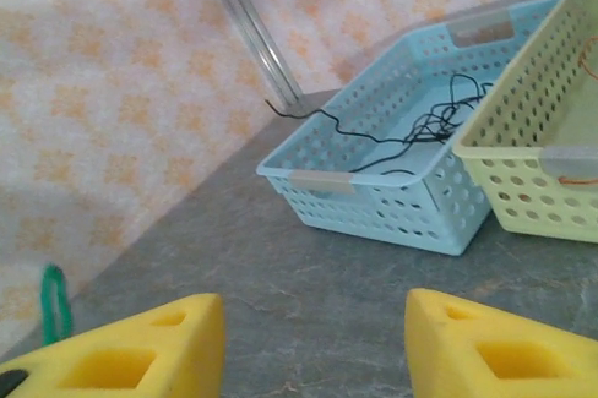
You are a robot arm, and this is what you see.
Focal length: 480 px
State whether the yellow-green basket near 549,123 appears left or right of the gripper.
right

Find: distance between gripper tips and the blue basket near 433,208. (Unit: m) Digits only.
0.252

